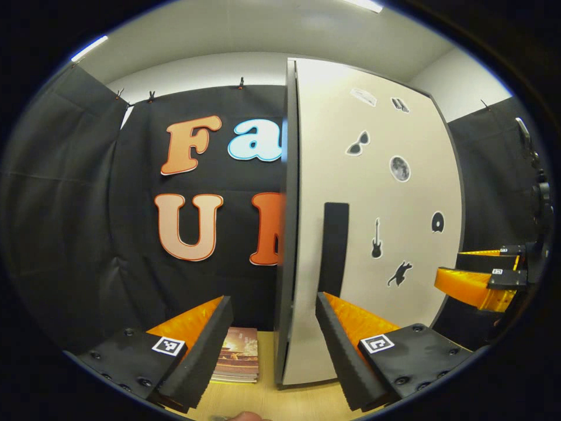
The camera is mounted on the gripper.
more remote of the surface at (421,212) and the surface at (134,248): The surface at (134,248).
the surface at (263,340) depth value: 60 centimetres.
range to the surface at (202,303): 68 centimetres.
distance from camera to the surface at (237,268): 68 centimetres.
